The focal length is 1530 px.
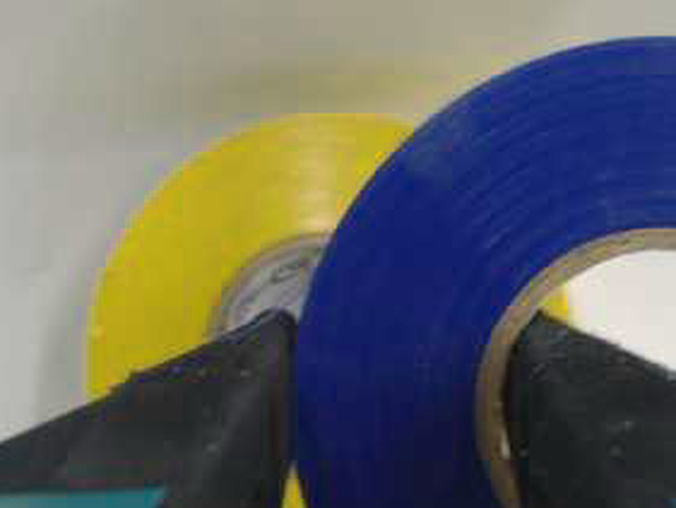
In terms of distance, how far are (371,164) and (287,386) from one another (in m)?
0.09

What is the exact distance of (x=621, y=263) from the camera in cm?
24.0

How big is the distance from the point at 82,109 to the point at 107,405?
13.2 cm

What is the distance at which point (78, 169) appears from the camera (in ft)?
0.85

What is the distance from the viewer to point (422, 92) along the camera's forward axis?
0.25m

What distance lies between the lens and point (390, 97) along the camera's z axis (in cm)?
24.8

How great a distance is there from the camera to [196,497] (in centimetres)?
11.1

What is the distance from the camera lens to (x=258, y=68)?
0.24 meters

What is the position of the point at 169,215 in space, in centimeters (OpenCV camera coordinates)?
(-2.6, -0.6, 23.4)

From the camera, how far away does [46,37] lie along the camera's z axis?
23.4 cm

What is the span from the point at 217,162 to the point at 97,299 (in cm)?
2.8

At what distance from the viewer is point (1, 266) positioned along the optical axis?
258 mm

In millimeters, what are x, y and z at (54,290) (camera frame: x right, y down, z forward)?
(-47, 6, 256)

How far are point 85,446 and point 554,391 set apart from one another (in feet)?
0.12

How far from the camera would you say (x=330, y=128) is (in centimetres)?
23.2

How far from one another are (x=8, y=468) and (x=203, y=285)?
4.73 inches

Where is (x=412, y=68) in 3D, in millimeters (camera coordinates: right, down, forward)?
(12, -29, 240)
